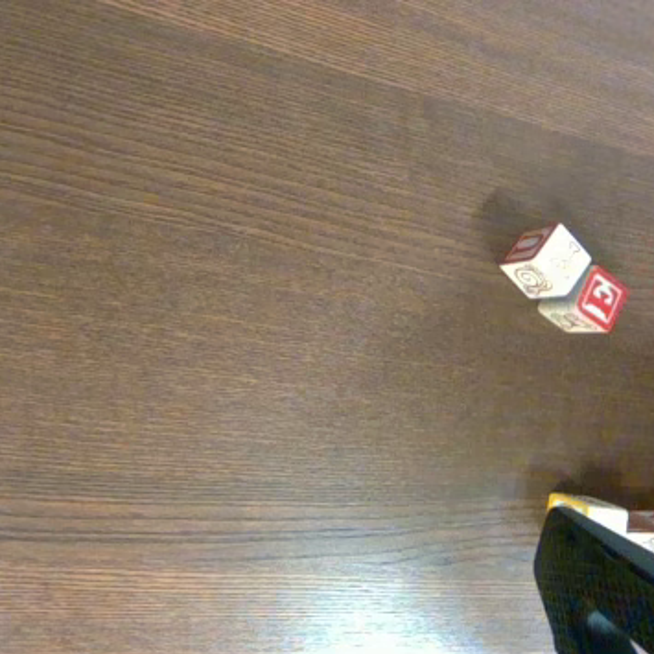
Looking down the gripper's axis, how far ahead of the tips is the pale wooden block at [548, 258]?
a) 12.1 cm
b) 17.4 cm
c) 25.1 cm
c) 25.1 cm
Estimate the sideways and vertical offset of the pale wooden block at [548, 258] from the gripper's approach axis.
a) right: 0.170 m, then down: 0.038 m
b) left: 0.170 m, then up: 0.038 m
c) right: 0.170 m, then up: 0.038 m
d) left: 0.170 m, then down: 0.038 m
a) right: 0.170 m, then down: 0.038 m
